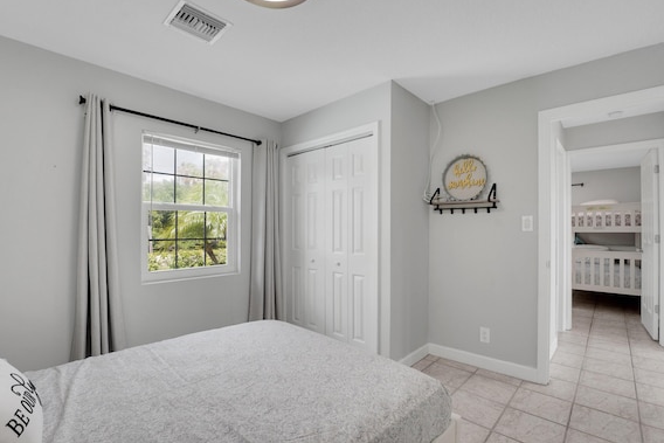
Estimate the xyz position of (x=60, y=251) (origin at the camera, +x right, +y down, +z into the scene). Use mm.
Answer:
(-1887, 213, 2264)

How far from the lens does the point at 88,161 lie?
2.32 m

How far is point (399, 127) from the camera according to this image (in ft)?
9.03

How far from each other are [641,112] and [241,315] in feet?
14.9

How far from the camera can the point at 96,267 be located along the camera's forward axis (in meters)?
2.30

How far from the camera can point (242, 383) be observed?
4.66 feet

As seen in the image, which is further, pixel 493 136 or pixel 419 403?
pixel 493 136

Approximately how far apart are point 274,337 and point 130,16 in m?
2.06

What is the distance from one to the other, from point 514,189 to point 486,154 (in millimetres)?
391

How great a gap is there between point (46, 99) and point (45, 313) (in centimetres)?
145

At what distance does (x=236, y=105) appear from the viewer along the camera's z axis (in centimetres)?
325

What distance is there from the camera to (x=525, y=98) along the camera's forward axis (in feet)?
8.52

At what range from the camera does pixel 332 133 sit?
10.3 ft

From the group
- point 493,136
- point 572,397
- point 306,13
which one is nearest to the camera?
point 306,13

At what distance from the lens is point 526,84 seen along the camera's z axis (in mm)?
2594

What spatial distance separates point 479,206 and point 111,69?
10.4 ft

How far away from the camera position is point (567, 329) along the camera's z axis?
12.5ft

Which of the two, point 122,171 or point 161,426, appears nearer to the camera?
point 161,426

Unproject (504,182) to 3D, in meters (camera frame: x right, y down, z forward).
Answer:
(1.46, -0.32, 2.70)

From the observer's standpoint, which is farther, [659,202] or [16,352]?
[659,202]

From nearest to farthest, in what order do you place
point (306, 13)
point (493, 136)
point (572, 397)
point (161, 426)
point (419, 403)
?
point (161, 426) → point (419, 403) → point (306, 13) → point (572, 397) → point (493, 136)

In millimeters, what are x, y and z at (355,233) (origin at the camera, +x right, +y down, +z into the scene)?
(225, 110, 2954)

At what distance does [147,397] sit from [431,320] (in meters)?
2.49
